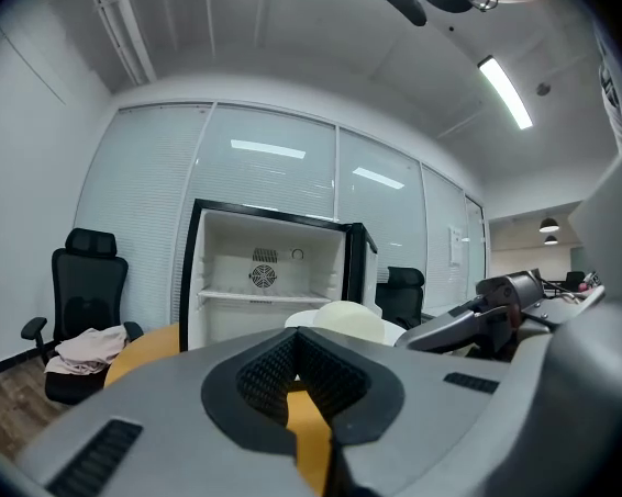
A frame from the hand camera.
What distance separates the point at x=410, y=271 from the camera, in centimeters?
approximately 121.2 centimeters
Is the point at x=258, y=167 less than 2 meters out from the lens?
yep
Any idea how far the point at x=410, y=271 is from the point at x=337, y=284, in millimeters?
approximately 1051 millimeters
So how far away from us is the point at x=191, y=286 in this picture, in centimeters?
approximately 29.6 centimeters
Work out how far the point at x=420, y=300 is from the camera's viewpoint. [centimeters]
approximately 122.1 centimeters
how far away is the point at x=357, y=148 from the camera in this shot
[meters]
approximately 1.362 meters
